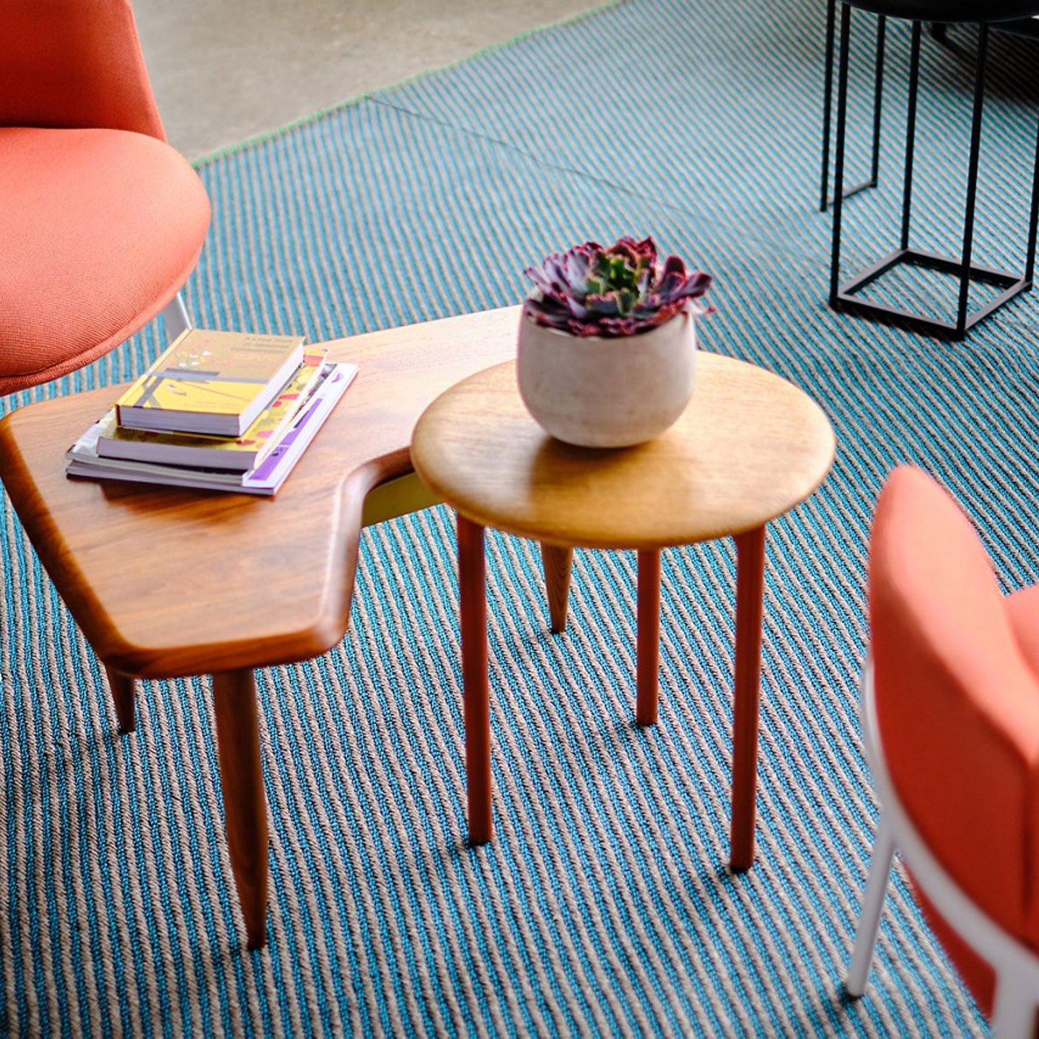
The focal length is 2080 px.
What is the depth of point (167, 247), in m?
2.60
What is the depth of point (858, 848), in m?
2.15
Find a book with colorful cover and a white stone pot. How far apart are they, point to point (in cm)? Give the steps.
Book with colorful cover: pixel (224, 478), depth ≈ 205.4 cm
White stone pot: pixel (606, 382), depth ≈ 188.7 cm
Difference across the image ≈ 37.9 cm
Depth difference = 205.4 − 188.7 = 16.7 cm
Distance = √(difference across the image² + depth difference²) = √(37.9² + 16.7²) = 41.4 cm
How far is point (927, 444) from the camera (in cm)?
278.4
